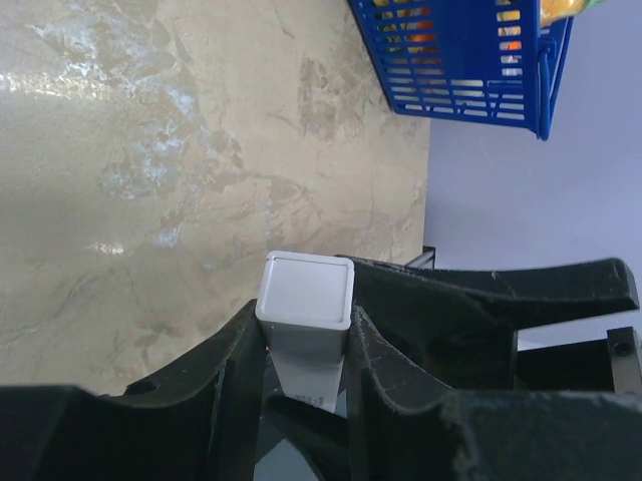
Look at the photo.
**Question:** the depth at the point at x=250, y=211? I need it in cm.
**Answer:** 36.0

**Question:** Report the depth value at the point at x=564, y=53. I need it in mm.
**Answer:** 538

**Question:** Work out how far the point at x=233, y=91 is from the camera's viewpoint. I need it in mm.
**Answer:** 323

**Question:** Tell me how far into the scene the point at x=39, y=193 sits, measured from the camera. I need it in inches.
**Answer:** 8.6

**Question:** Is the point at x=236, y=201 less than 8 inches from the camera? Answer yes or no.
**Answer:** No

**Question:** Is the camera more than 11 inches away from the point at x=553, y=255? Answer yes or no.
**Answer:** Yes

